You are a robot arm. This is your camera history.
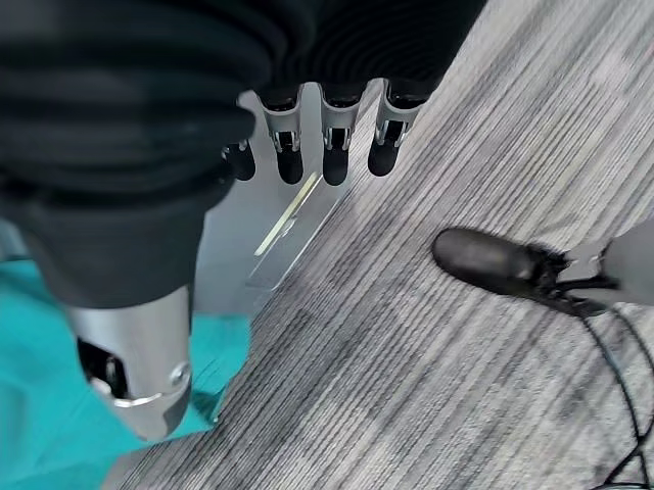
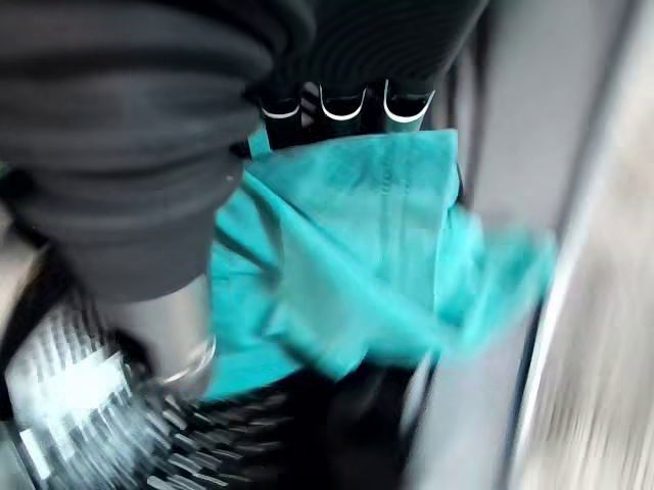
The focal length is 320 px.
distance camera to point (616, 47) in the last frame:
7.1 inches.
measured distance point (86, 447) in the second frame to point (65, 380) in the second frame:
0.9 inches.
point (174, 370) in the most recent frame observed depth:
3.4 inches.
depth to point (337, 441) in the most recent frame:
4.7 inches.
